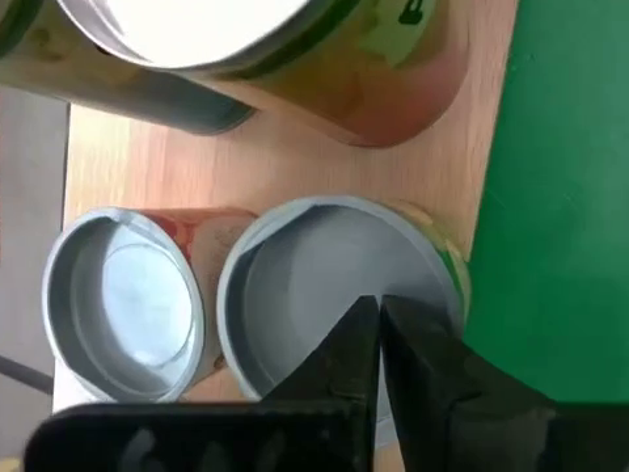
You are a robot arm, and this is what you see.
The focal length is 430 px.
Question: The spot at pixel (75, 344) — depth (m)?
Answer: Around 0.148 meters

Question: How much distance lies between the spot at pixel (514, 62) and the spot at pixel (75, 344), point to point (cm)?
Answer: Around 19.3 centimeters

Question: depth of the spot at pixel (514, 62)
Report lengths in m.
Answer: Around 0.164 meters

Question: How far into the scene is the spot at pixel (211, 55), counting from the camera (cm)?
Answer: Around 6.4 centimeters

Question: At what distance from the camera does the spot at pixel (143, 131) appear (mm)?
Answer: Around 196 millimeters

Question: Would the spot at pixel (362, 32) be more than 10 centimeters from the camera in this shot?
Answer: No

